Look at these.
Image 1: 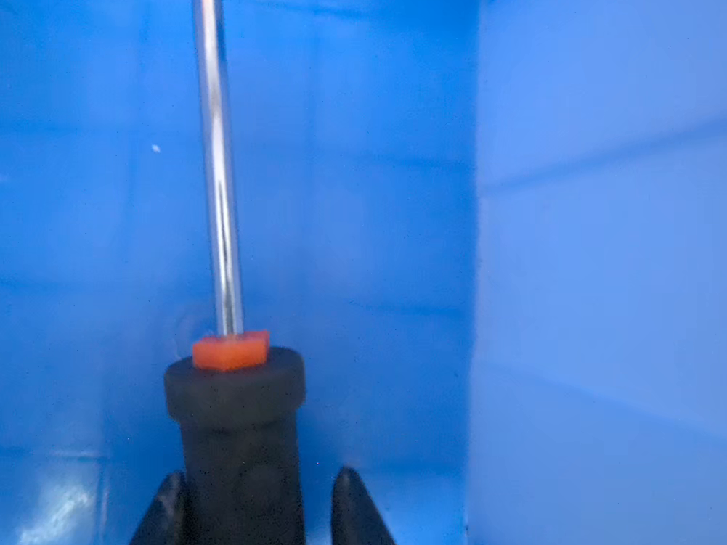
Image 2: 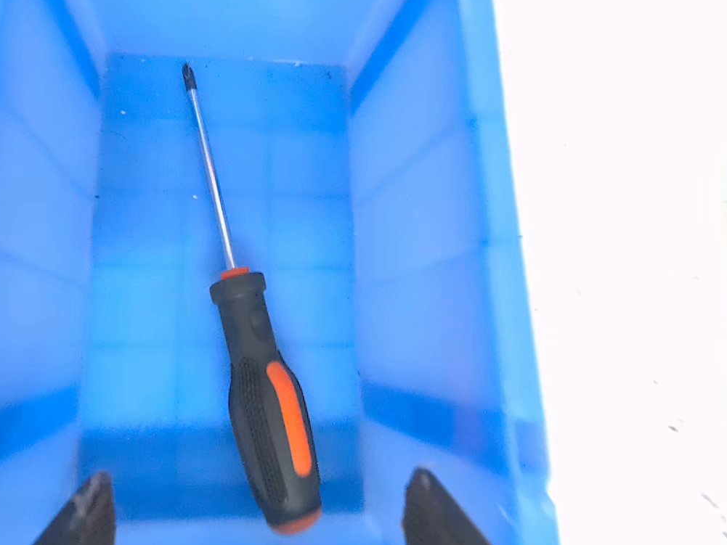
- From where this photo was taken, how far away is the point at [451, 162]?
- 6.3 in.
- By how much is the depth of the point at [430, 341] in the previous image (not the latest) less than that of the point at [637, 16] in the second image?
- 7.9 in.
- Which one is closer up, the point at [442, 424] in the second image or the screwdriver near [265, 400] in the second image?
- The point at [442, 424] in the second image.
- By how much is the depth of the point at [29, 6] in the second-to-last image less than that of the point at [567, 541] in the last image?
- 6.5 in.
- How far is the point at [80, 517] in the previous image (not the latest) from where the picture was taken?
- 4.2 in.
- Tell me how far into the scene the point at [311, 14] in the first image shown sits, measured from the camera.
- 4.6 in.
